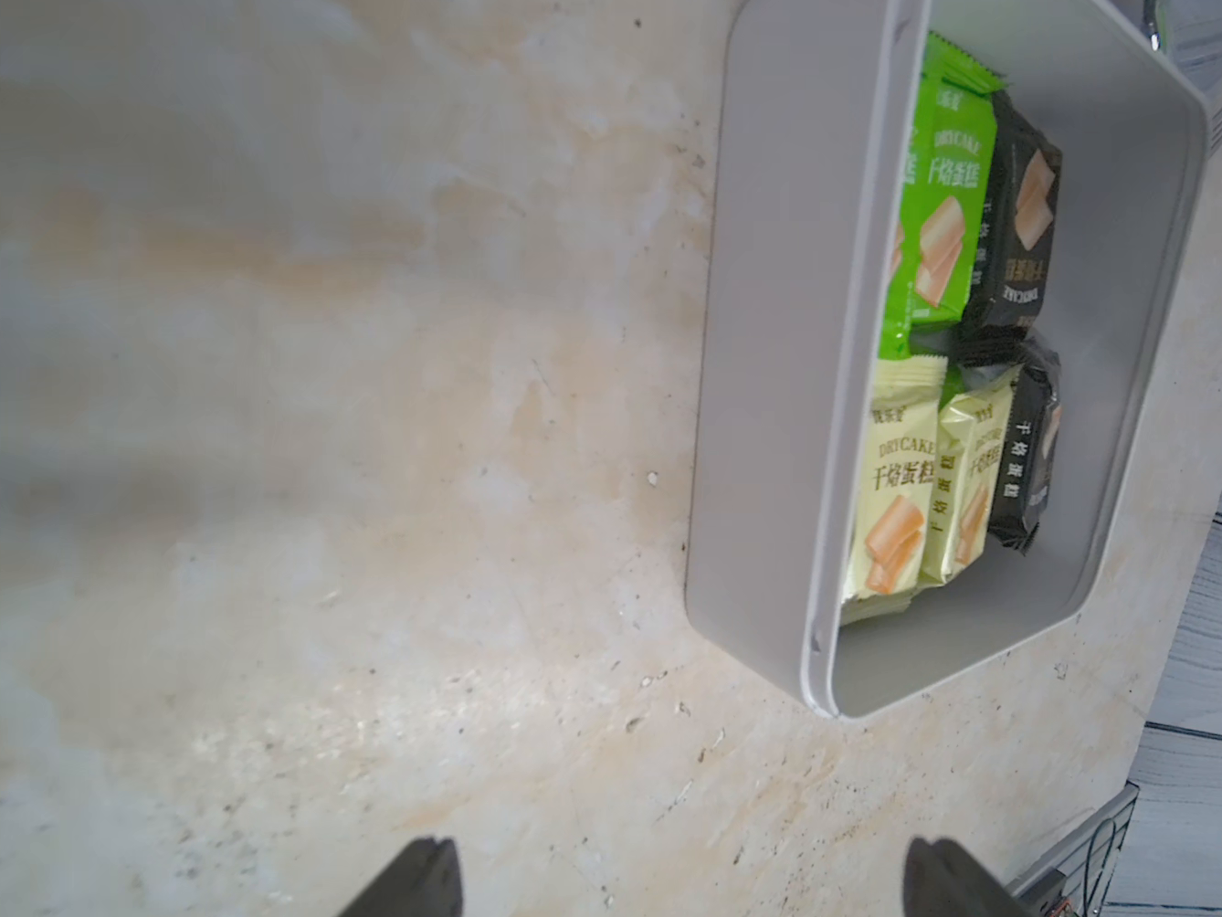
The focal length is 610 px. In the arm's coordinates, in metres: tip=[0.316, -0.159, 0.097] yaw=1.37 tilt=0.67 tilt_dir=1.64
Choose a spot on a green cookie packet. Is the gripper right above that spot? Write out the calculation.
Green cookie packet: pixel (951, 117)
Spot straight below the gripper: (462, 628)
Gap right in the image ≈ 0.151 m
Gap up in the image ≈ 0.125 m
Image right, in the arm's axes = (cos(yaw), sin(yaw)) = (cos(1.37), sin(1.37)) = (0.199, 0.980)
Image up, in the arm's axes = (-sin(yaw), cos(yaw)) = (-0.980, 0.199)
Move = gap right · image right + gap up · image up = 0.151 · (0.199, 0.980) + 0.125 · (-0.980, 0.199) = (-0.092, 0.173) m
New position = tip + move = (0.316, -0.159) + (-0.092, 0.173) = (0.224, 0.014) m
Length of the move = √((-0.092)² + 0.173²) = 0.196 m
Lined up (within 0.02 m)? 0.196 ≥ 0.02, so no
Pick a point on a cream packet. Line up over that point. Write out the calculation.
Cream packet: pixel (896, 482)
Spot straight below the gripper: (462, 628)
Gap right in the image ≈ 0.131 m
Gap up in the image ≈ 0.022 m
Image right, in the arm's axes = (cos(yaw), sin(yaw)) = (cos(1.37), sin(1.37)) = (0.199, 0.980)
Image up, in the arm's axes = (-sin(yaw), cos(yaw)) = (-0.980, 0.199)
Move = gap right · image right + gap up · image up = 0.131 · (0.199, 0.980) + 0.022 · (-0.980, 0.199) = (0.005, 0.133) m
New position = tip + move = (0.316, -0.159) + (0.005, 0.133) = (0.321, -0.026) m
Length of the move = √(0.005² + 0.133²) = 0.133 m
Already lined up (within 0.02 m)? 0.133 ≥ 0.02, so no
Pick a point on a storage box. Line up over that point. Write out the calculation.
Storage box: pixel (829, 33)
Spot straight below the gripper: (462, 628)
Gap right in the image ≈ 0.080 m
Gap up in the image ≈ 0.129 m
Image right, in the arm's axes = (cos(yaw), sin(yaw)) = (cos(1.37), sin(1.37)) = (0.199, 0.980)
Image up, in the arm's axes = (-sin(yaw), cos(yaw)) = (-0.980, 0.199)
Move = gap right · image right + gap up · image up = 0.080 · (0.199, 0.980) + 0.129 · (-0.980, 0.199) = (-0.111, 0.104) m
New position = tip + move = (0.316, -0.159) + (-0.111, 0.104) = (0.205, -0.055) m
Length of the move = √((-0.111)² + 0.104²) = 0.152 m
Already lined up (within 0.02 m)? 0.152 ≥ 0.02, so no
